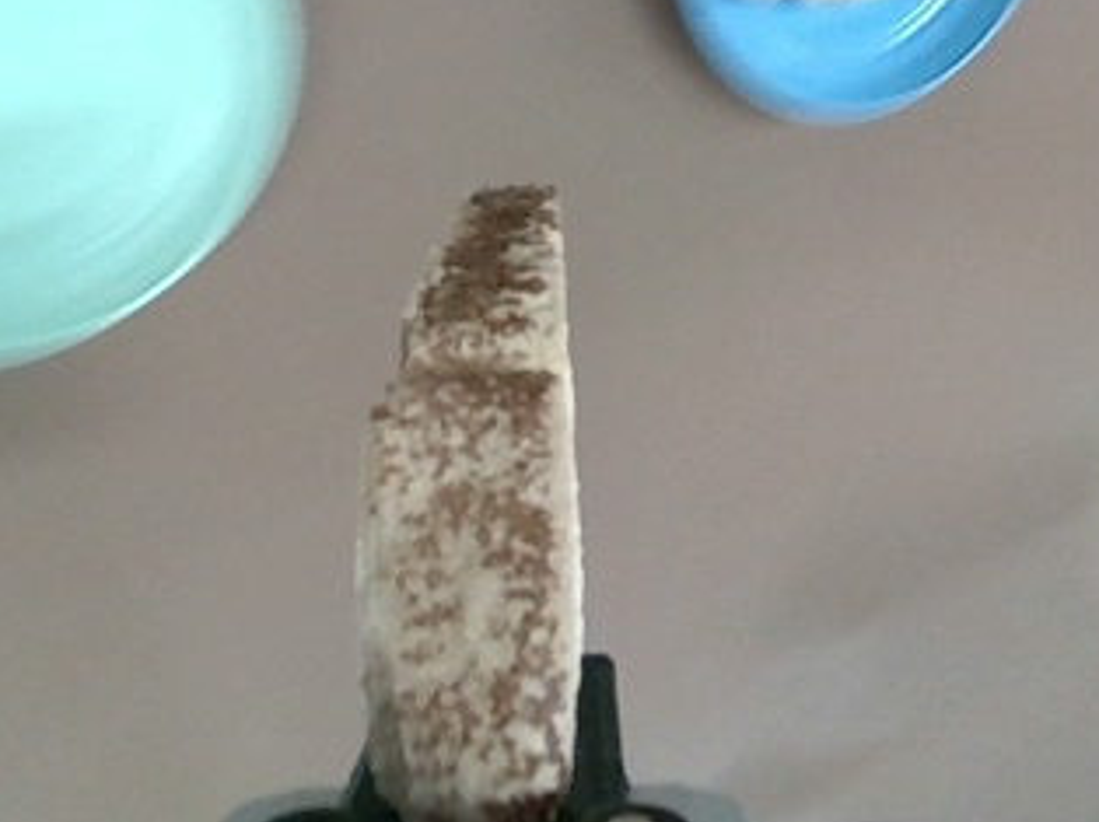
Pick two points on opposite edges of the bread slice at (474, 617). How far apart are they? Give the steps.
Real size ≈ 2.0 cm
Endpoints: (362, 617), (579, 617)
Size in the image = 579 − 362 = 217 px
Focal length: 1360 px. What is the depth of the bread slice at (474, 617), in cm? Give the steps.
Depth = focal length × real size / size in the image = 1360 × 2.0 / 217 = 12.5 cm
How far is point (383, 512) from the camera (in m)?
0.128
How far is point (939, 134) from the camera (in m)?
0.650
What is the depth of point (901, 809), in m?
0.840
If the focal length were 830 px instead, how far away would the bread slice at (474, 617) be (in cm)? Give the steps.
Depth = focal length × real size / size in the image = 830 × 2.0 / 217 = 7.6 cm
